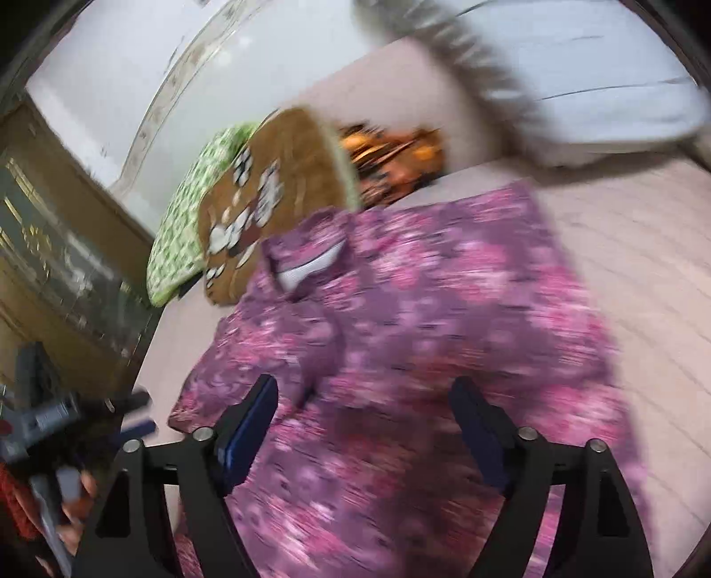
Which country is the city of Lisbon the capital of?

Portugal

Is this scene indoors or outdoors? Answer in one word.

Indoors

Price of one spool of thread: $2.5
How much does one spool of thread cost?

$2.5

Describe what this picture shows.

A purple garment with pink flowers is spread out in front of several cushions, with black gripper fingers in the foreground and a hand holding a device at the left.

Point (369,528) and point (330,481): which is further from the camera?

point (330,481)

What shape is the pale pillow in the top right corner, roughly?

Roughly rectangular

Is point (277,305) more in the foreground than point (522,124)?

no

